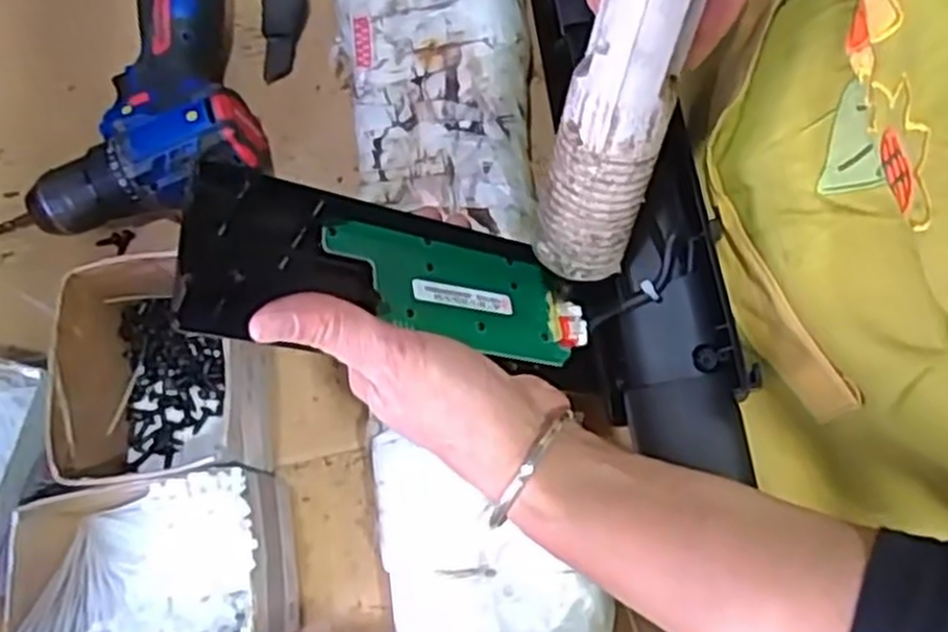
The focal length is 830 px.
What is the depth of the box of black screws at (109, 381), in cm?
46.9
